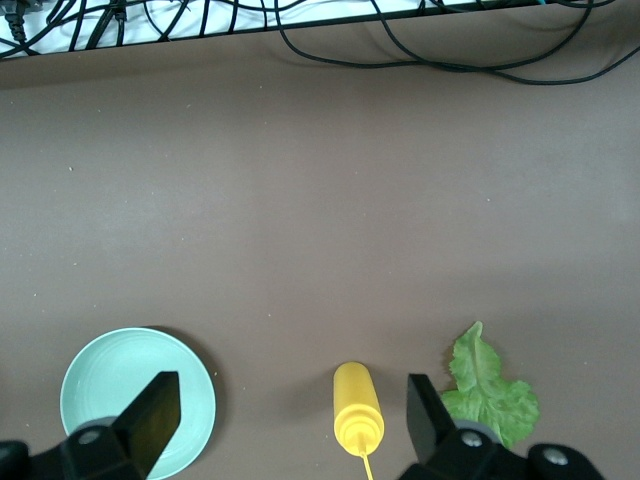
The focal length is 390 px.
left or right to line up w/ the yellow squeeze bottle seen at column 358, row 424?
Right for the yellow squeeze bottle seen at column 358, row 424.
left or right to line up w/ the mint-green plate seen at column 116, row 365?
Left for the mint-green plate seen at column 116, row 365.
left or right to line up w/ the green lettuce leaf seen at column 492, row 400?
Right for the green lettuce leaf seen at column 492, row 400.
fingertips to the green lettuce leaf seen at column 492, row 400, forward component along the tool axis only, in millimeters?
The green lettuce leaf seen at column 492, row 400 is 300 mm ahead.
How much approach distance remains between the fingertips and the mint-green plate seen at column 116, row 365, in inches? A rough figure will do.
13 in in the pointing direction.
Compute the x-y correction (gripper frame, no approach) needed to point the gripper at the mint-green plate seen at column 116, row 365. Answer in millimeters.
To center the mint-green plate seen at column 116, row 365 on the tool axis, the gripper moves 257 mm left and 141 mm down.
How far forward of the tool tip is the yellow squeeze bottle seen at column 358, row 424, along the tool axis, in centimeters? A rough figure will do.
17 cm forward.
